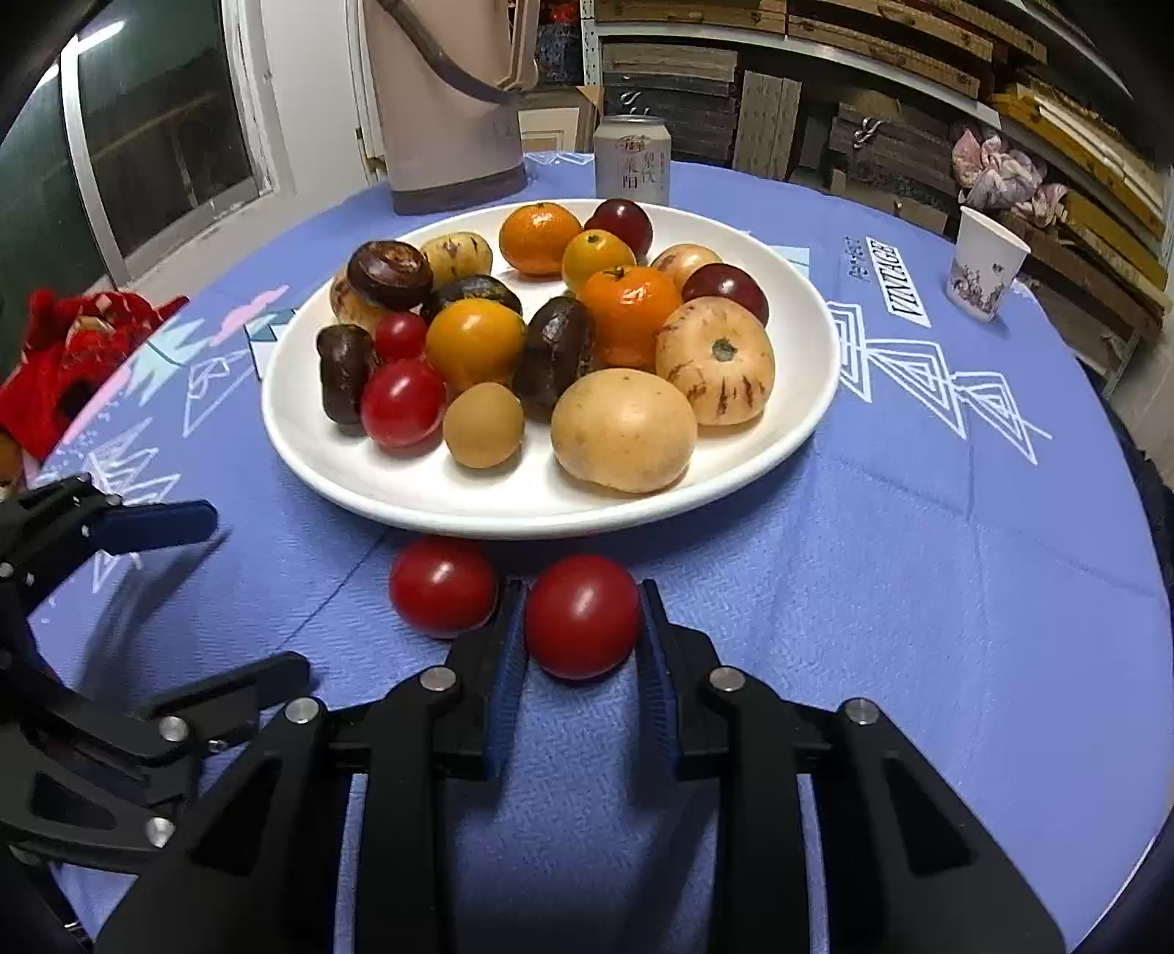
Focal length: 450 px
Input: closest to cam between the small red tomato at [585, 604] and the white plate at [425, 492]? Tell me briefly.
Output: It's the small red tomato.
Input: Is the small red tomato at [585, 604]'s width under 4 cm? True or false?
Output: True.
Input: Give me the depth of the drink can at [633, 147]. I need it in centimeters. Tell me briefly.
Output: About 28.3 cm from the camera.
